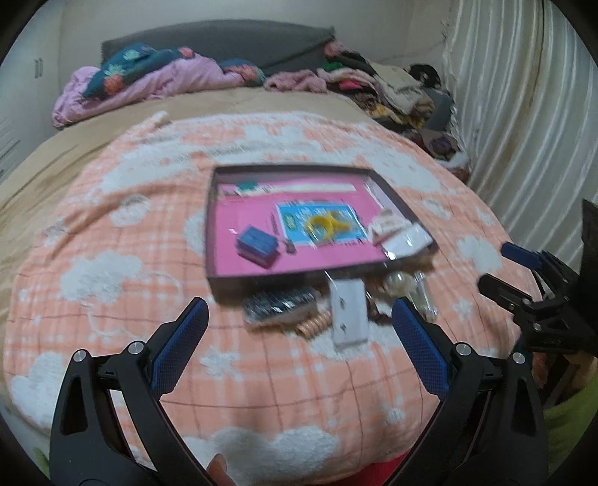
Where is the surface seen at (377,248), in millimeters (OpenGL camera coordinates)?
(113, -15, -317)

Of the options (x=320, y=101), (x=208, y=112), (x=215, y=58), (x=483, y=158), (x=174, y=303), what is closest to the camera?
(x=174, y=303)

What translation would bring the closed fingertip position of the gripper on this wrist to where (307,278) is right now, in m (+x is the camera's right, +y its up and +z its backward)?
(0.009, -0.006, -0.103)

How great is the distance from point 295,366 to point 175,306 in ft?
0.445

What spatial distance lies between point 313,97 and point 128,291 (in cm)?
137.4

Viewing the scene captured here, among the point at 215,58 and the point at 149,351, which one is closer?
the point at 149,351

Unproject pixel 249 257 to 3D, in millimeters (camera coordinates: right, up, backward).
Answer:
(-59, -23, -272)

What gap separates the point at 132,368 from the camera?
51 mm

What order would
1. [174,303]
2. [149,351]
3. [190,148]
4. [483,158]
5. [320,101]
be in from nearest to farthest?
[149,351] → [174,303] → [190,148] → [320,101] → [483,158]

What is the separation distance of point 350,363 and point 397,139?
0.795 m

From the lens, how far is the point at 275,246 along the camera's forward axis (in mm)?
268

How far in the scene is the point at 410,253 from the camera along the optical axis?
0.286m

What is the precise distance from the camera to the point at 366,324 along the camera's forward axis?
221 millimetres

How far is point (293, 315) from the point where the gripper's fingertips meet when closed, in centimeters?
9.0

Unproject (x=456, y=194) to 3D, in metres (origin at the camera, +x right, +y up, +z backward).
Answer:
(0.420, 0.115, -0.500)

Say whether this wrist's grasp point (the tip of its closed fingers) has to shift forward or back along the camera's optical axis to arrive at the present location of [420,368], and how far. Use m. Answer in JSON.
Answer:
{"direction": "back", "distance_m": 0.057}

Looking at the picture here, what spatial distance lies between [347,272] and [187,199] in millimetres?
263

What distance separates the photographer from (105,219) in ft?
0.904

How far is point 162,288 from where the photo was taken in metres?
0.218

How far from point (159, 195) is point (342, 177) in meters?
0.334

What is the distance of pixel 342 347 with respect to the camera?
0.213m

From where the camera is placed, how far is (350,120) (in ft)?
2.860

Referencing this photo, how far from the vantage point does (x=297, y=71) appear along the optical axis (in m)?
1.637

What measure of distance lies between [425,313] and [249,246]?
0.734ft

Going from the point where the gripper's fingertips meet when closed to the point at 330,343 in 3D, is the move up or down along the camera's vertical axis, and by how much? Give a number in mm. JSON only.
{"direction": "down", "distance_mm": 72}

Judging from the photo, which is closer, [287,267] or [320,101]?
[287,267]

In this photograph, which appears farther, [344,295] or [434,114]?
[434,114]
